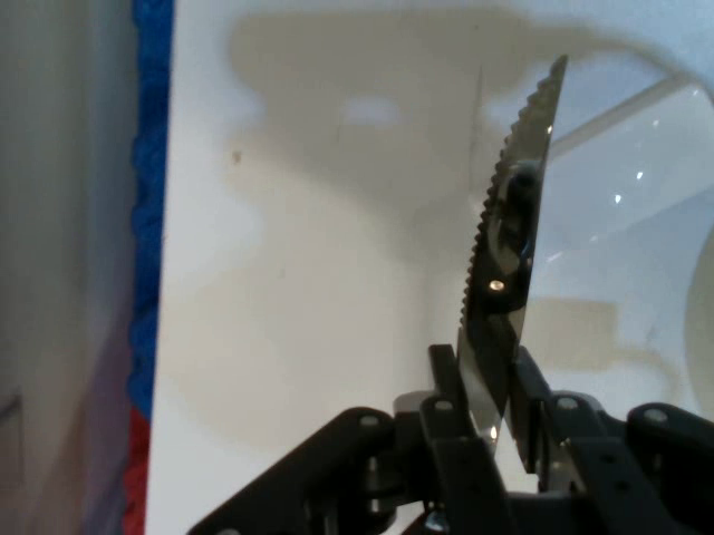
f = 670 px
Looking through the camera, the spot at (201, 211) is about 10.1 inches away.
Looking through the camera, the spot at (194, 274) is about 10.5 inches away.
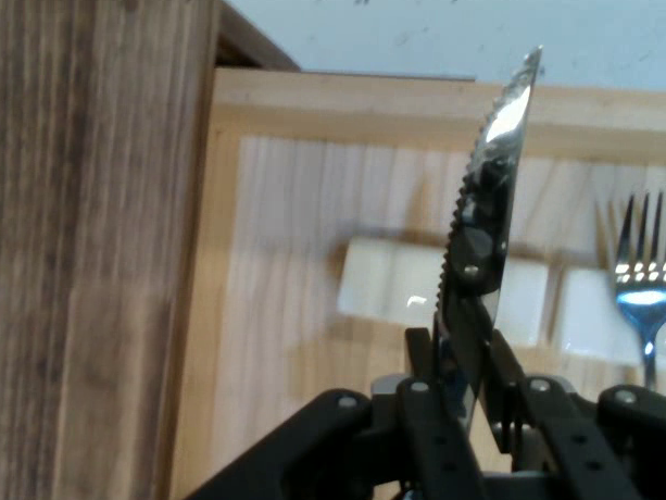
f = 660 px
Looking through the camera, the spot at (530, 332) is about 12.9 inches away.
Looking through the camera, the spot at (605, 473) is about 3.9 inches away.
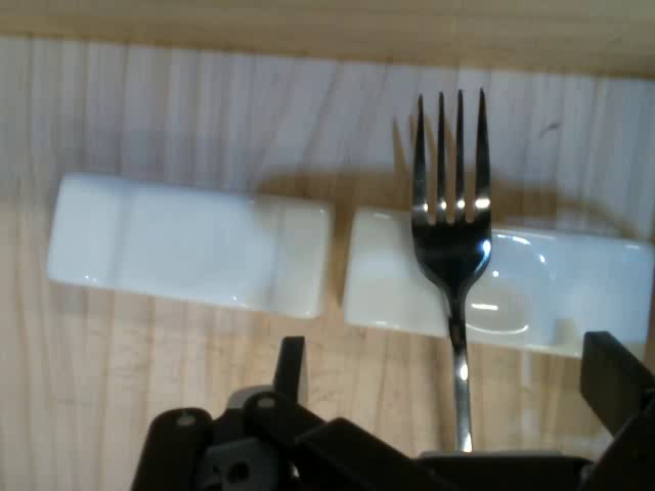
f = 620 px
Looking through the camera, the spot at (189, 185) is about 9.7 inches away.
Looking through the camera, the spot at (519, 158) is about 9.0 inches away.
